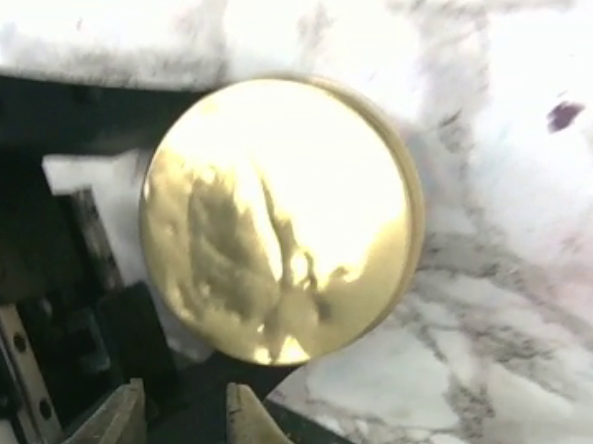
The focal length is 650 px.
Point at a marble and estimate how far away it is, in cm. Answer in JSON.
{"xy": [552, 365], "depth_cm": 22.6}
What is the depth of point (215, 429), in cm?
20.6
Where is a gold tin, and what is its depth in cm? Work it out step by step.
Pixel: (283, 205)
Endpoints: (282, 78), (282, 363)
Span in the image = 363 - 78 = 285 px
Physical span: about 8.1 cm
Distance = focal length * physical span / span in the image = 650 * 8.1 / 285 = 18.5 cm
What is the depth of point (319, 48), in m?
0.229
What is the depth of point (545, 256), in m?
0.218
